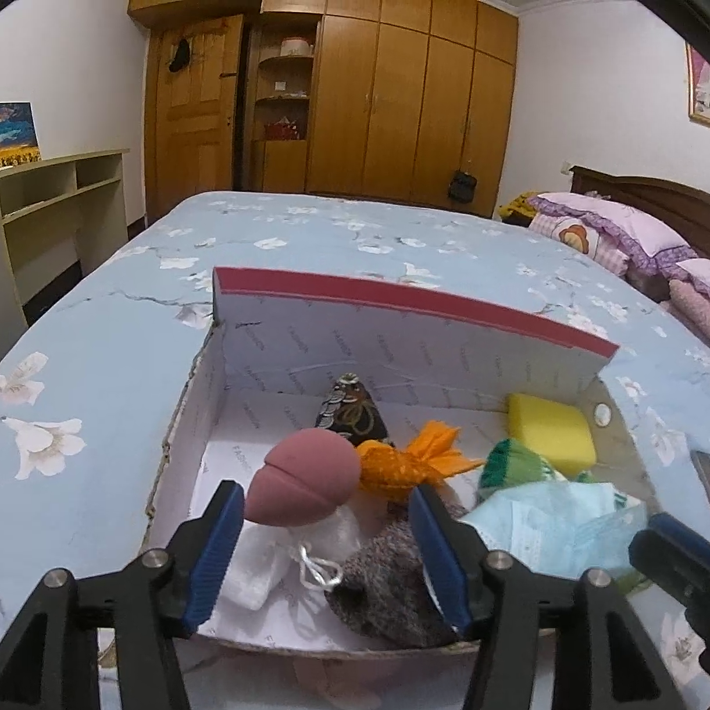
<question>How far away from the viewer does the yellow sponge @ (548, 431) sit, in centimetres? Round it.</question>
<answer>Looks like 21 cm.</answer>
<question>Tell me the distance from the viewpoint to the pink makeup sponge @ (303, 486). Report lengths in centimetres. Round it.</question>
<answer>Maybe 13 cm.</answer>
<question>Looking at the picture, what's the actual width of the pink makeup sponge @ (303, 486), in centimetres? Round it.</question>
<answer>Around 4 cm across.</answer>
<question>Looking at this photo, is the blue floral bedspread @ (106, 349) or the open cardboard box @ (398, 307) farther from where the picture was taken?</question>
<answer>The farther one is the blue floral bedspread.</answer>
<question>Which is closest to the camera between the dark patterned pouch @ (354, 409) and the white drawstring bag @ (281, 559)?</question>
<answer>The white drawstring bag is in front.</answer>
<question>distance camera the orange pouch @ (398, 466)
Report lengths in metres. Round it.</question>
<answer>It's about 0.15 m away.</answer>
